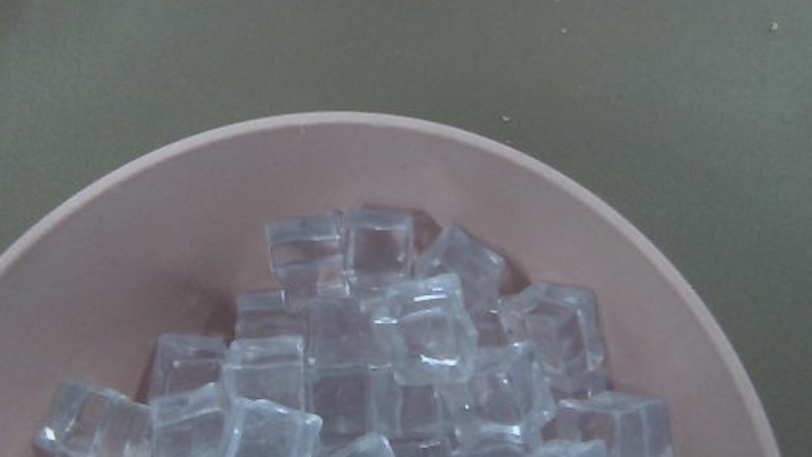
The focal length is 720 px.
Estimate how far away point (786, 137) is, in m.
0.295
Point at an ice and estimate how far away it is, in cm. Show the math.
Position in the image: (97, 429)
Edges: (53, 409), (149, 453)
Span in pixels = √((149 − 53)² + (453 − 409)²) = 106 px
Physical span ≈ 3.0 cm
Distance = focal length × physical span / span in pixels = 720 × 3.0 / 106 = 20.4 cm
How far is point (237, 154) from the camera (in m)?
0.188
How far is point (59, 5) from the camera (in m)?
0.305
